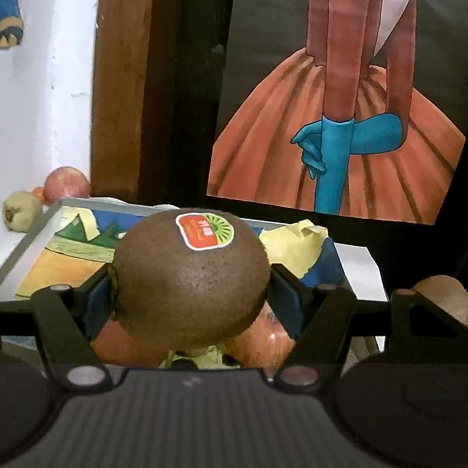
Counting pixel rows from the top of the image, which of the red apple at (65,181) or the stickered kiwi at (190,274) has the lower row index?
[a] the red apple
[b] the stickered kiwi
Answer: [a] the red apple
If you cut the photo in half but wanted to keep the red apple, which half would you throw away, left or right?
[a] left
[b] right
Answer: [b] right
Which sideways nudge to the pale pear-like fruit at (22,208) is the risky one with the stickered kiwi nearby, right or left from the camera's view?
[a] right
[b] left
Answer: [a] right
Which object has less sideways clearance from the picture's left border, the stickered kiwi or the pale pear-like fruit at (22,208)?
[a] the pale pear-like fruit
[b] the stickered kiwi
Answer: [a] the pale pear-like fruit
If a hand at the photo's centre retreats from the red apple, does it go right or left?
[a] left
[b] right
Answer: [b] right
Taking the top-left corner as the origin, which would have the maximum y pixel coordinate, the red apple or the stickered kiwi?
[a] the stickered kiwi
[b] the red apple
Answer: [a] the stickered kiwi
